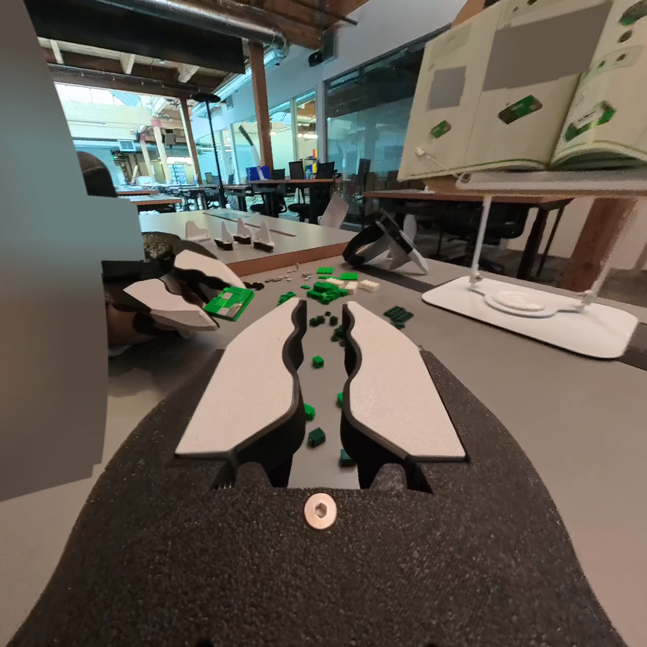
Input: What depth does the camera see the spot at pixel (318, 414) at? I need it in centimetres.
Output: 22.2 centimetres
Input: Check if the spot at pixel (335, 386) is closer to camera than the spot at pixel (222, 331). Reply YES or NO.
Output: YES
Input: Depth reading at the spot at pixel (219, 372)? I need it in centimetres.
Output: 8.4 centimetres
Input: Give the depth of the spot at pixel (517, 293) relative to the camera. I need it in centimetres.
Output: 40.8 centimetres
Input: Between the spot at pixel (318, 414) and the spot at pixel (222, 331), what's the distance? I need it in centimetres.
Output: 18.8 centimetres
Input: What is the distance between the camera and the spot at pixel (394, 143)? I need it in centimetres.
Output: 437.4 centimetres
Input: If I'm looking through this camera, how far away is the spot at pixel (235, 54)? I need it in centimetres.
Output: 426.7 centimetres
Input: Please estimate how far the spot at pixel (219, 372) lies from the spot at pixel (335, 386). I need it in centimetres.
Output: 17.8 centimetres
